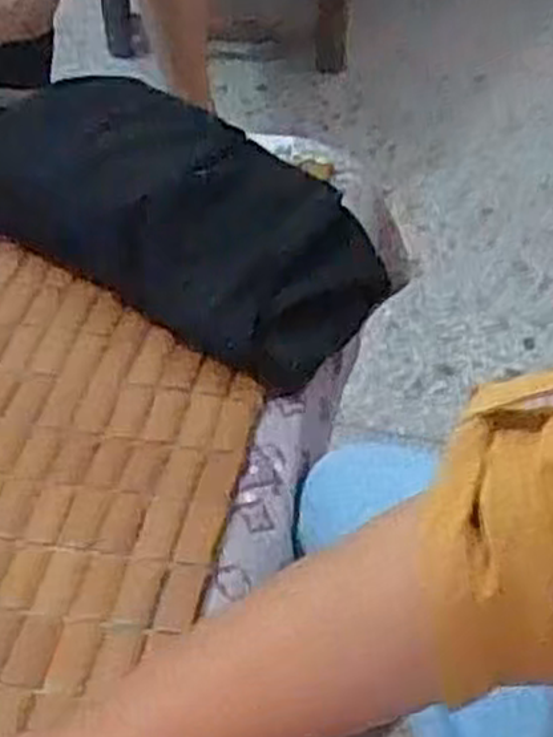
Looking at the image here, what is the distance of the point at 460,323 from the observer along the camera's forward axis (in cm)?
134.8

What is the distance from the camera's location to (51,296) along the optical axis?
2.304ft

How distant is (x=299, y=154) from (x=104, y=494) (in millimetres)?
337

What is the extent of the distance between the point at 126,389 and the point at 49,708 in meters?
0.211

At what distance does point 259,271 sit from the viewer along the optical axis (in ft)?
2.243

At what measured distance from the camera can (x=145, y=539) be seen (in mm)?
557

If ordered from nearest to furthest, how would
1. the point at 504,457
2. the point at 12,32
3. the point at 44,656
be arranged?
the point at 504,457
the point at 44,656
the point at 12,32

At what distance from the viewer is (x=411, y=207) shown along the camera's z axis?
158.3 centimetres

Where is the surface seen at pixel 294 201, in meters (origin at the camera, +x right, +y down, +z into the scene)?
(0.012, -0.114, 0.717)

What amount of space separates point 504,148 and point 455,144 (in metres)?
0.085

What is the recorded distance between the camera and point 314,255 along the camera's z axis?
712 millimetres

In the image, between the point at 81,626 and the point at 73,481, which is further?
the point at 73,481

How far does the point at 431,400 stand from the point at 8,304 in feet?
2.218

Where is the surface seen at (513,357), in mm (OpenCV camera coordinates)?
(305, -13, 1347)

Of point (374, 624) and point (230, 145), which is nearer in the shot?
point (374, 624)

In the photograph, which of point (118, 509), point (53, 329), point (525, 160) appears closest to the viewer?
point (118, 509)

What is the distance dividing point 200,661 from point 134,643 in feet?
0.517

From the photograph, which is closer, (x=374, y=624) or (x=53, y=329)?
(x=374, y=624)

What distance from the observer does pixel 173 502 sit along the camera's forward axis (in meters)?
0.577

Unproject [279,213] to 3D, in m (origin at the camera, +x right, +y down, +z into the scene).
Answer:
(0.002, -0.104, 0.708)

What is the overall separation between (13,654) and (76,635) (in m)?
0.032

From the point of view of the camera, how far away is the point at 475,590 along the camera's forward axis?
32.8 centimetres

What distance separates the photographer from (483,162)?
1.630m
